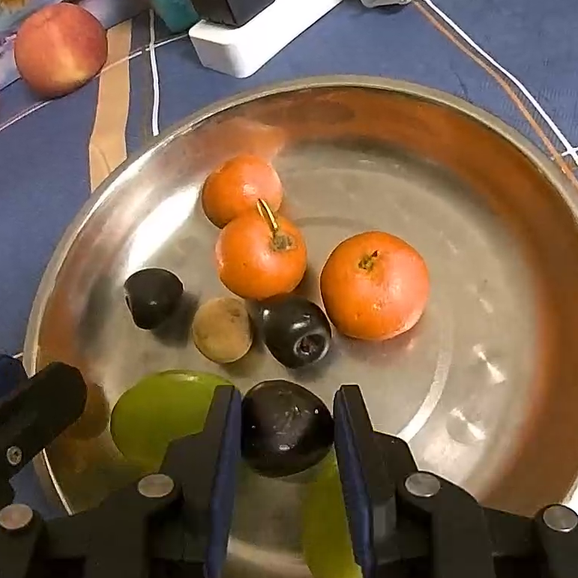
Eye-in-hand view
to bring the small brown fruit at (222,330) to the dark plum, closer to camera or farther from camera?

closer

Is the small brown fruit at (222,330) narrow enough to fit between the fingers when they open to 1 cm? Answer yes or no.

no

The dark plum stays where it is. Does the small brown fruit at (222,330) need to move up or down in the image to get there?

down

